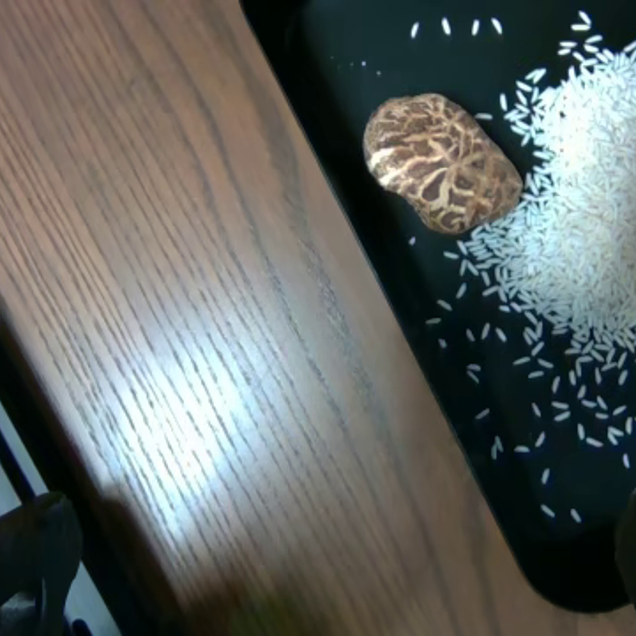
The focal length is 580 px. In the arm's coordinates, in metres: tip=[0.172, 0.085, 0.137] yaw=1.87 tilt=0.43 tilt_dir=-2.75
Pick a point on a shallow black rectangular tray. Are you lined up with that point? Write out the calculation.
Shallow black rectangular tray: at (347, 59)
Where the gripper would land: (362, 385)
Gap right in the image ≈ -0.007 m
Gap up in the image ≈ 0.136 m
Image right, in the arm's axes = (cos(yaw), sin(yaw)) = (cos(1.87), sin(1.87)) = (-0.295, 0.956)
Image up, in the arm's axes = (-sin(yaw), cos(yaw)) = (-0.956, -0.295)
Move = gap right * image right + gap up * image up = -0.007 * (-0.295, 0.956) + 0.136 * (-0.956, -0.295) = (-0.128, -0.047) m
New position = tip + move = (0.172, 0.085) + (-0.128, -0.047) = (0.044, 0.038) m
Length of the move = sqrt((-0.128)^2 + (-0.047)^2) = 0.136 m
Lined up (within 0.02 m)? 0.136 >= 0.02, so no
